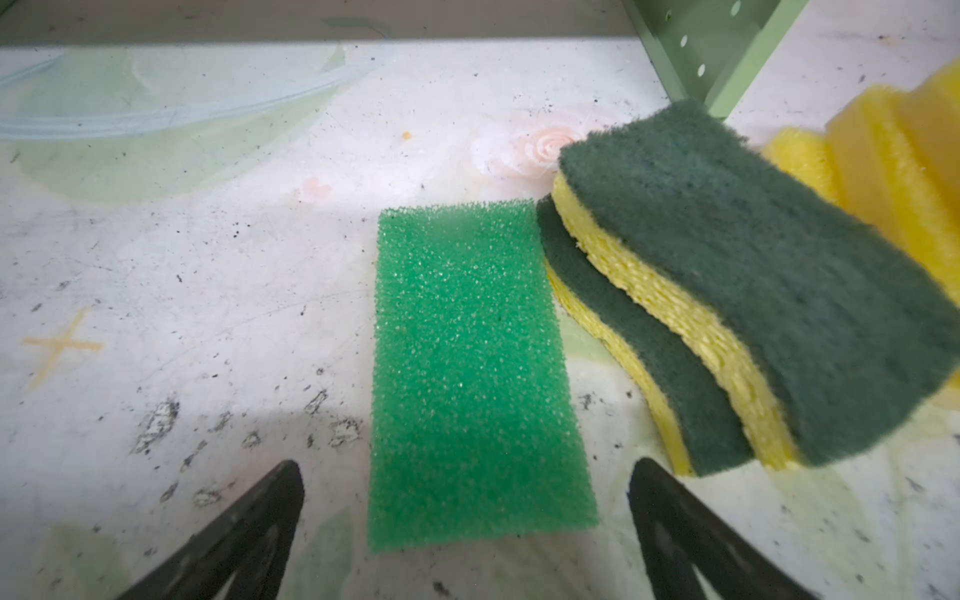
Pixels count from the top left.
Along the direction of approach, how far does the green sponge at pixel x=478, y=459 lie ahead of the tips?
0.3 inches
